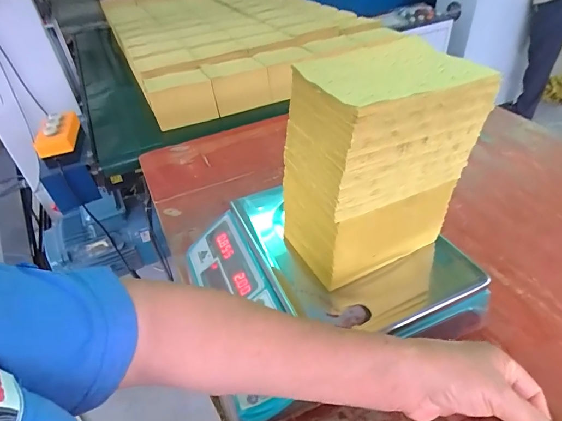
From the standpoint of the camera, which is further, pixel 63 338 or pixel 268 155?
pixel 268 155

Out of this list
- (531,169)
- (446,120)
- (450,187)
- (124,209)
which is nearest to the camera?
(446,120)

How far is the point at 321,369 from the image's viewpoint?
0.29 metres

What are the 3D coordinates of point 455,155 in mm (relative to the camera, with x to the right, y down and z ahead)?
(182, -58, 391)

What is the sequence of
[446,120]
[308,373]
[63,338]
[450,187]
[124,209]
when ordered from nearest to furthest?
[63,338], [308,373], [446,120], [450,187], [124,209]

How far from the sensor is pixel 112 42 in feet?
4.57

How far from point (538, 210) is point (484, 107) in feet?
1.51

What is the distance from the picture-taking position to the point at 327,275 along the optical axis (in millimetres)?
417

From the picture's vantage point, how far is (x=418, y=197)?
40.4 cm

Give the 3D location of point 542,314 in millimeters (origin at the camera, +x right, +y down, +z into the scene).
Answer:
(355, 142, 506)

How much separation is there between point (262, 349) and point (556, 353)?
0.40 metres

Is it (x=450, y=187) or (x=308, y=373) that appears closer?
(x=308, y=373)

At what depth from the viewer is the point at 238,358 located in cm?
29.4

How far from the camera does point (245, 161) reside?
2.824 feet

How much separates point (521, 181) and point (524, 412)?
0.64m

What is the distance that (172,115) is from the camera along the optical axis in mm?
955

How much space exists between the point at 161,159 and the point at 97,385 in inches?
26.11

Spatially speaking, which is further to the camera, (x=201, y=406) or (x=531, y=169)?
(x=201, y=406)

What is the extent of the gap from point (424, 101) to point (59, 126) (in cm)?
78.3

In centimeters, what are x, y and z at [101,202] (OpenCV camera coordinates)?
(-60.1, -2.6, 124.8)

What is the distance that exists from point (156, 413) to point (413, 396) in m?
1.06

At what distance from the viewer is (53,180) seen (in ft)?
2.74

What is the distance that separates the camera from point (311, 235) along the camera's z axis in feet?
1.42
